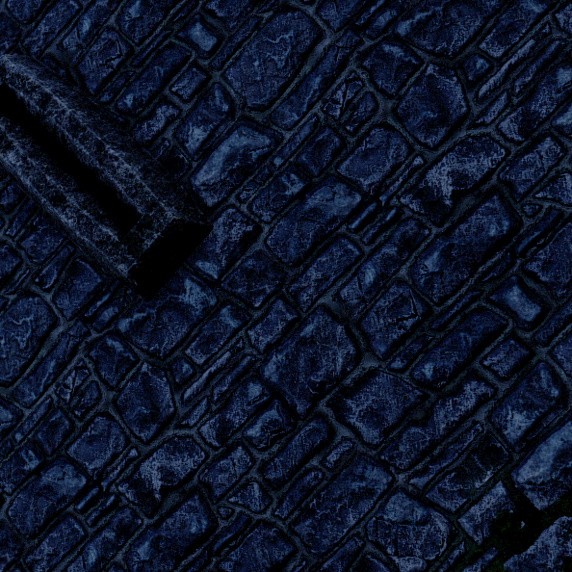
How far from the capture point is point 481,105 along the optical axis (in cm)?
250

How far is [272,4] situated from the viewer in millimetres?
2780

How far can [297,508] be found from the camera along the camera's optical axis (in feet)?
8.27

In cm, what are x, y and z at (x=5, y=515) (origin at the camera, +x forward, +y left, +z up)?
(287, 264, -216)

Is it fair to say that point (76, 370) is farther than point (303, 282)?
Yes

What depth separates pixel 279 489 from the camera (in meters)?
2.55

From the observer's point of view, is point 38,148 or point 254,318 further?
point 38,148

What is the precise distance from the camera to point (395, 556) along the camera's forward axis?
240cm

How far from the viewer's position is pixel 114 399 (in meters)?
2.79

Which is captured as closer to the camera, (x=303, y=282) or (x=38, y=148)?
(x=303, y=282)

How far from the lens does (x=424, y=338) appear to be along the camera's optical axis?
246 cm

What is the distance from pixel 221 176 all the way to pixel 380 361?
2.09m

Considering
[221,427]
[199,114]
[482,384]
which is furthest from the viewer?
[199,114]

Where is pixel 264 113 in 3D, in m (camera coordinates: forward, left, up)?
(2.74, 0.19, 1.51)

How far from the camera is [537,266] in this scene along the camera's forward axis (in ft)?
7.79

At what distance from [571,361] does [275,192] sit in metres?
2.68

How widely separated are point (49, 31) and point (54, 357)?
3150 millimetres

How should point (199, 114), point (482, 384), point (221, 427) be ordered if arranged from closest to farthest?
1. point (482, 384)
2. point (221, 427)
3. point (199, 114)

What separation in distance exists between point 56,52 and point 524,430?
531cm

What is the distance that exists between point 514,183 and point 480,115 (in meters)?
0.62

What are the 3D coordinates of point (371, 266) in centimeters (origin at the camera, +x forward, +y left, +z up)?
(255, -71, 16)

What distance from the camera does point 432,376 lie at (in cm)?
244

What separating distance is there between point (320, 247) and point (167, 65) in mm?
2198
